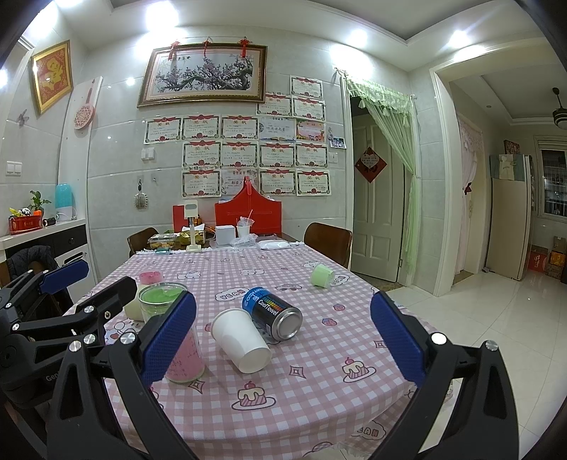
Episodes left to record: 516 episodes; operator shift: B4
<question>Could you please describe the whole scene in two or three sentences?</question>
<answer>A long table with a checked, cupcake-patterned cloth stands in a bright, tiled room, with several cups and containers on it. Rows of certificates and a framed picture hang on the back wall, and a doorway stands to the right. Black gripper parts are visible at the lower edges of the view.</answer>
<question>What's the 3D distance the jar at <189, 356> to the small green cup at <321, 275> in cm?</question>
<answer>39.4</answer>
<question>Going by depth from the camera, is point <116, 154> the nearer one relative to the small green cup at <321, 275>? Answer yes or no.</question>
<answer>No</answer>
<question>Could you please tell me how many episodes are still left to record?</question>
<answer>516 episodes</answer>
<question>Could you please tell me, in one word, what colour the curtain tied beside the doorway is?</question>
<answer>Green</answer>
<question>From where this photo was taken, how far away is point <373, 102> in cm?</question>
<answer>162.8</answer>
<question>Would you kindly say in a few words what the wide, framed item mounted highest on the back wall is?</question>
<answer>A picture of a tree</answer>
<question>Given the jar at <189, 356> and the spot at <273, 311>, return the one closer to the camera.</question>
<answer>jar</answer>
